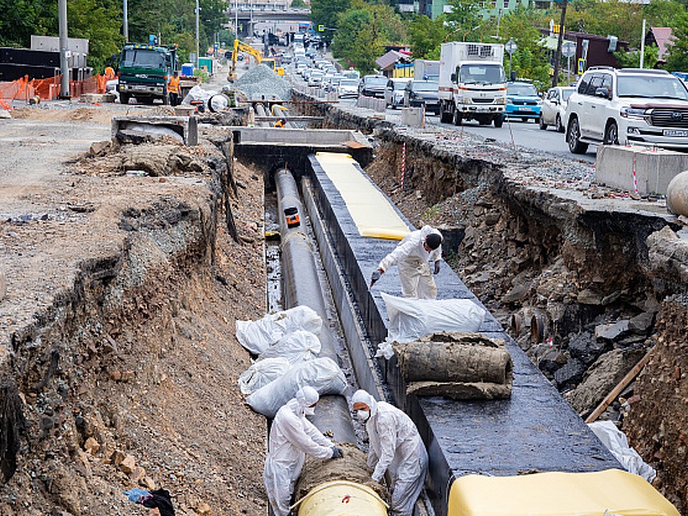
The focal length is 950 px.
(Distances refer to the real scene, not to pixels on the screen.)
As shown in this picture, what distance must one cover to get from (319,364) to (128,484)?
13.0 feet

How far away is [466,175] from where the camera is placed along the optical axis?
58.9 feet

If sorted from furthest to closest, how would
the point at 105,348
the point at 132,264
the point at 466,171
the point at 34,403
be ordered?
the point at 466,171, the point at 132,264, the point at 105,348, the point at 34,403

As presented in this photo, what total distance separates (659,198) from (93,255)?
7152 millimetres

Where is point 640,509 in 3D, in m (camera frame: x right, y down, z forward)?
(2.08, 1.76, 6.53)

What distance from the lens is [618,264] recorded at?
10.9 m

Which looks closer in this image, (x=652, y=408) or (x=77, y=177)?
(x=652, y=408)

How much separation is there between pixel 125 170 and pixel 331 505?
9035 millimetres

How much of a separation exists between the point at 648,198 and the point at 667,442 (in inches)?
183

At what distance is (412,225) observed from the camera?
18.7 m

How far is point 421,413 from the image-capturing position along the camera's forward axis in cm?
853

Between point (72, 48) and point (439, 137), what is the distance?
21.9 metres

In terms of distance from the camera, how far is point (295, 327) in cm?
1199

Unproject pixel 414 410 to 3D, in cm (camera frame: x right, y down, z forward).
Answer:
(67, 143, 884)

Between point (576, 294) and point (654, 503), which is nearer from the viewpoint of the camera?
point (654, 503)

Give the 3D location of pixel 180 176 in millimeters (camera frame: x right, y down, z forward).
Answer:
(-2538, -1264, 14800)

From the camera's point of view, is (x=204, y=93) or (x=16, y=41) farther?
(x=16, y=41)

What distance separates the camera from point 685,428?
7.80m

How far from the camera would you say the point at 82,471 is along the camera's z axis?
6.21 metres

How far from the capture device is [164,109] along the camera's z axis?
3081 centimetres

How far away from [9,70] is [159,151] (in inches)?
915

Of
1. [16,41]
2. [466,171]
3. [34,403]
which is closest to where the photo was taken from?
[34,403]

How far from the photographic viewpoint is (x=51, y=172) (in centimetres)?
1501
